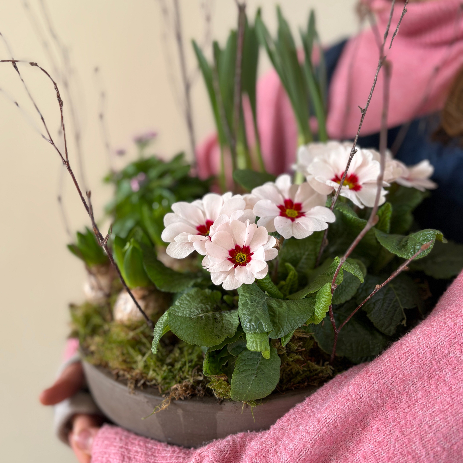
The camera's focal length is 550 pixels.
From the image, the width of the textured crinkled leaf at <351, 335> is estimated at 4.6cm.
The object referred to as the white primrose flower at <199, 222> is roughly 7.2cm long.
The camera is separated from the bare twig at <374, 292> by 42.1cm.
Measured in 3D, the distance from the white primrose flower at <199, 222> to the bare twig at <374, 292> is 15.1cm.
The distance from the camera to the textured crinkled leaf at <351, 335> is 45.8cm.
